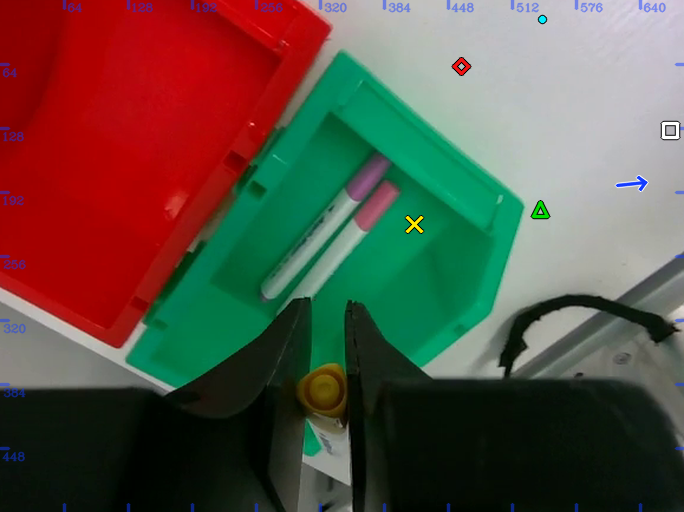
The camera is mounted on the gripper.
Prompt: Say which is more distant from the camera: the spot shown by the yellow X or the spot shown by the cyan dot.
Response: The spot shown by the yellow X

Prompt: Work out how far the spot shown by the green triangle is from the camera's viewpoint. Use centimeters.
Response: Approximately 26.6 centimetres

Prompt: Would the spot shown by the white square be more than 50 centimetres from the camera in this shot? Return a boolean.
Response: False

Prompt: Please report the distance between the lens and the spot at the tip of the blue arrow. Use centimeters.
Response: Approximately 25.4 centimetres

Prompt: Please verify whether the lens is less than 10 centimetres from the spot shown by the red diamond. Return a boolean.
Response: False

